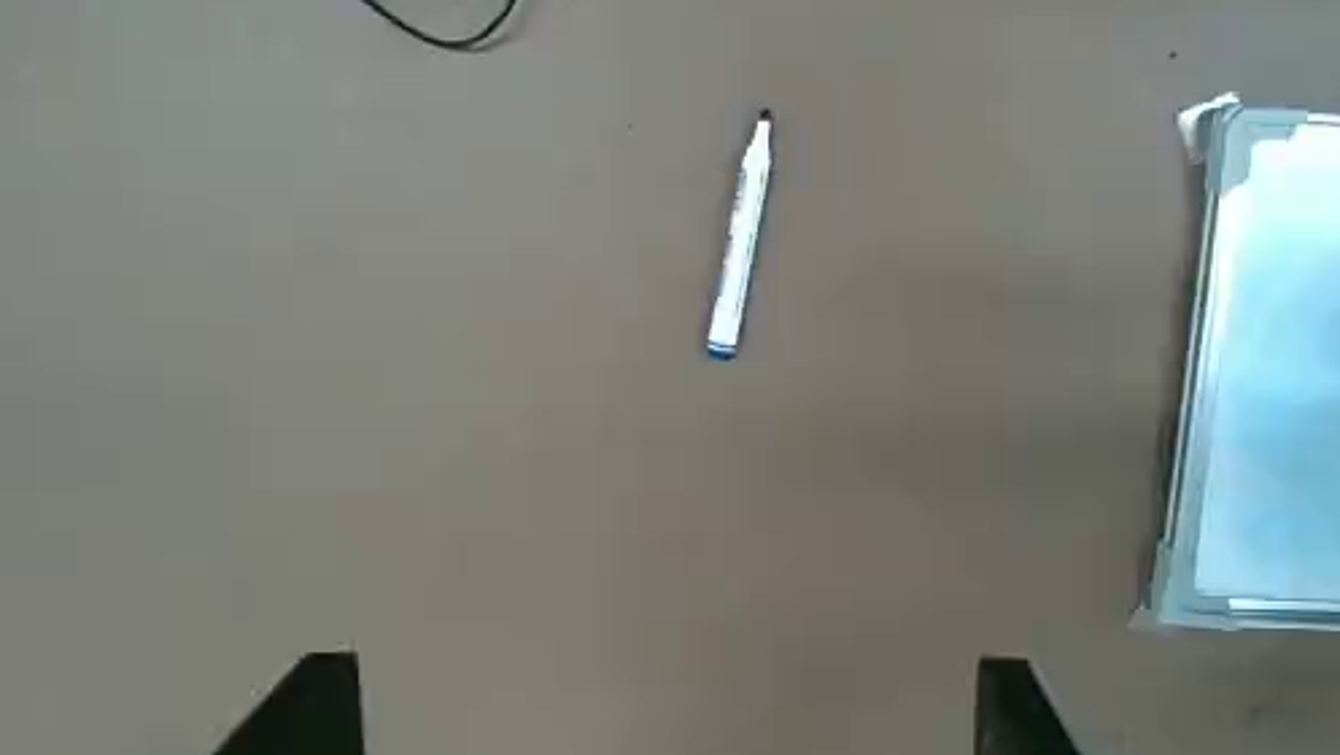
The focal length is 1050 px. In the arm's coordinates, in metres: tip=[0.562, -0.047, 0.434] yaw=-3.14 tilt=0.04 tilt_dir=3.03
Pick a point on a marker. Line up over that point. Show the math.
Marker: at (758, 157)
Where the gripper would land: (700, 323)
Error right in the image ≈ 0.033 m
Error up in the image ≈ 0.091 m
Image right, in the arm's axes = (cos(yaw), sin(yaw)) = (cos(-3.14), sin(-3.14)) = (-1.000, -0.002)
Image up, in the arm's axes = (-sin(yaw), cos(yaw)) = (0.002, -1.000)
Move = error right · image right + error up · image up = 0.033 · (-1.000, -0.002) + 0.091 · (0.002, -1.000) = (-0.033, -0.091) m
Goal = tip + move = (0.562, -0.047) + (-0.033, -0.091) = (0.529, -0.138) m
Distance to move = √((-0.033)² + (-0.091)²) = 0.097 m
Lined up to begin with (within 0.02 m)? 0.097 ≥ 0.02, so no
